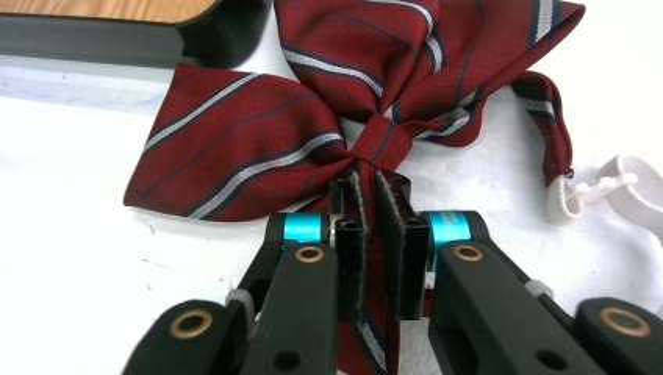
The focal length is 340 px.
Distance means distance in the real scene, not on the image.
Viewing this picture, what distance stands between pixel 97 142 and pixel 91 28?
0.157 feet

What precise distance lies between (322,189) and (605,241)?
0.279 feet

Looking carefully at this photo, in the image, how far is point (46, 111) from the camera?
16.6cm

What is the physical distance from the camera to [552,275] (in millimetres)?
100

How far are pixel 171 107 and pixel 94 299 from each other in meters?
0.079

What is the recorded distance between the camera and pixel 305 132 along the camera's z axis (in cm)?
9.9

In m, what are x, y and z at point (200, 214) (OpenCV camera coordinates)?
(-0.045, 0.010, 0.117)

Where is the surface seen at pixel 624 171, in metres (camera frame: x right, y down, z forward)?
(0.086, -0.005, 0.099)

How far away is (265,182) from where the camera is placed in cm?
10.0

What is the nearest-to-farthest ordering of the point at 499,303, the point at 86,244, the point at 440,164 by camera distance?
the point at 499,303, the point at 440,164, the point at 86,244

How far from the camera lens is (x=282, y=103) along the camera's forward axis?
10.3 cm

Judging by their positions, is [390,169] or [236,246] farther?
[236,246]

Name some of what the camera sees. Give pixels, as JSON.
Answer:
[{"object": "striped burgundy bow tie", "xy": [368, 100]}]

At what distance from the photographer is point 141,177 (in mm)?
114

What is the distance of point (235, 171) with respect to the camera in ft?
0.331

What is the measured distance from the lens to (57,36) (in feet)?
0.492

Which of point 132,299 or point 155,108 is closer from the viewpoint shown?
point 132,299

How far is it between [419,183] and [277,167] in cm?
4.9
